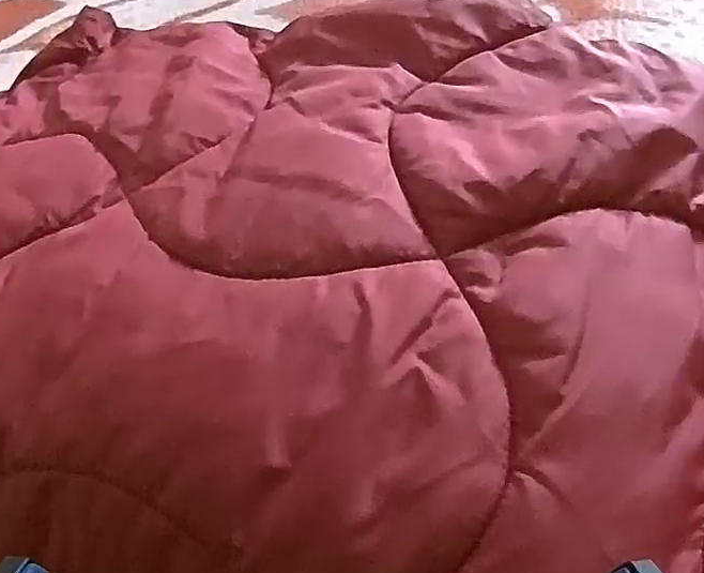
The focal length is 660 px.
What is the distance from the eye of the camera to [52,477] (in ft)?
0.548

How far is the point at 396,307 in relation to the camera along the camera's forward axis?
0.182 meters

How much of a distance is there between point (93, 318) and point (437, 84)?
6.34 inches

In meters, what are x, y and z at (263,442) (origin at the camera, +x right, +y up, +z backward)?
(-0.022, -0.039, -0.160)

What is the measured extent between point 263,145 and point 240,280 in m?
0.064

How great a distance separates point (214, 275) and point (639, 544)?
14.2 centimetres

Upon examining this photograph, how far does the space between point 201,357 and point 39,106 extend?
9.09 inches

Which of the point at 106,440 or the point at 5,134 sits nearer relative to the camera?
the point at 106,440

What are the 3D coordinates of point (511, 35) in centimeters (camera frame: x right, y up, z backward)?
(7.2, 11.5, -27.9)

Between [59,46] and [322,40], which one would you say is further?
[59,46]

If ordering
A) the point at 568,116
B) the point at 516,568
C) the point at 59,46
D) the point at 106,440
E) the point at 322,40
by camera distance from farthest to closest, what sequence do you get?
1. the point at 59,46
2. the point at 322,40
3. the point at 568,116
4. the point at 106,440
5. the point at 516,568

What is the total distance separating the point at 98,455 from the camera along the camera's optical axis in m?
0.165

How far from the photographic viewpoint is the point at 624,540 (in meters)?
0.140

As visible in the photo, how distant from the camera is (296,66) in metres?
0.291

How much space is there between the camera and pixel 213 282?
193 millimetres

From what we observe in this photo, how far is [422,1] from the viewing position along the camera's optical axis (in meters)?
0.288

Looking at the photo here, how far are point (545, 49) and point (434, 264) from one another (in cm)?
13.3

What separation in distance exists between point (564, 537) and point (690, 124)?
169 mm

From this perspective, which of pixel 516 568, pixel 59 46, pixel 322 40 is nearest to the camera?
pixel 516 568

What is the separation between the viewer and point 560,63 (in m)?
0.258

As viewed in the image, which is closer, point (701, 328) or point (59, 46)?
point (701, 328)

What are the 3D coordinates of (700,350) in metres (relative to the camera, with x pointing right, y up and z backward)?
(0.101, -0.016, -0.172)

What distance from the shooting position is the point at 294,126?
23.9 cm
